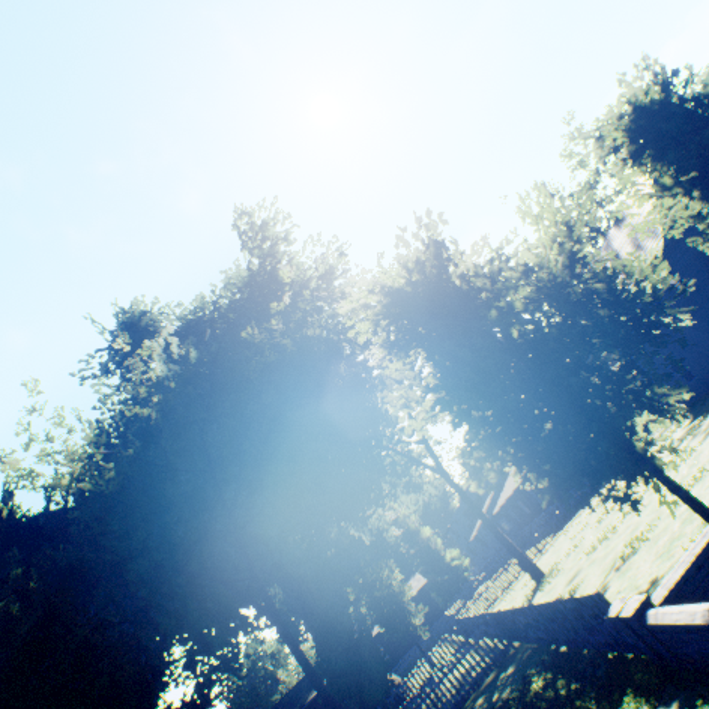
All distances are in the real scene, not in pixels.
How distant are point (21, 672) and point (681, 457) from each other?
31.0m

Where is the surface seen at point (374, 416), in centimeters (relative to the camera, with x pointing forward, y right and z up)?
(2977, 127, -377)

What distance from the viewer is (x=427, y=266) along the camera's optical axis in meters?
8.21

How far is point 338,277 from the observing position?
3588 centimetres

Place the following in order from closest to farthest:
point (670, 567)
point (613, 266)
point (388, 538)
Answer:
1. point (613, 266)
2. point (670, 567)
3. point (388, 538)

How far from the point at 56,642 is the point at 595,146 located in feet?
106

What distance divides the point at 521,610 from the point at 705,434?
39.1ft

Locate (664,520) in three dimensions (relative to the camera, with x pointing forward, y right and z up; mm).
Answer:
(14766, 9446, -5015)

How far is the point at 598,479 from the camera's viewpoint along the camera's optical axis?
24.3ft

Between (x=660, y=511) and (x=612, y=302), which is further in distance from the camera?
(x=660, y=511)

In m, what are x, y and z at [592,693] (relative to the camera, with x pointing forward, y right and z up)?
(9.41, 4.54, -6.43)

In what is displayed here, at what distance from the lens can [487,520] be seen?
2636 centimetres

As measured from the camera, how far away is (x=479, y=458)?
7526 millimetres

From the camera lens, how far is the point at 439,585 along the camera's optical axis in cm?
6187

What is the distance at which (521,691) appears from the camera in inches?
506

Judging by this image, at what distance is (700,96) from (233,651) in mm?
41377

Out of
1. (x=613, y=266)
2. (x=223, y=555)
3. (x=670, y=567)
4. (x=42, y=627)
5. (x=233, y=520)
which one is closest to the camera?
(x=613, y=266)

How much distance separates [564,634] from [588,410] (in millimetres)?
8037

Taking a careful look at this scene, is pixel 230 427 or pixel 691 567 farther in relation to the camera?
pixel 230 427

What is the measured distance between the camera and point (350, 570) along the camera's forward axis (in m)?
69.2

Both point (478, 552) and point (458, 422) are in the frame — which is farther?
point (478, 552)

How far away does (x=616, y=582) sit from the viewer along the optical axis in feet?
45.4

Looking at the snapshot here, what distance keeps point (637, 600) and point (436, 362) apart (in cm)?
489
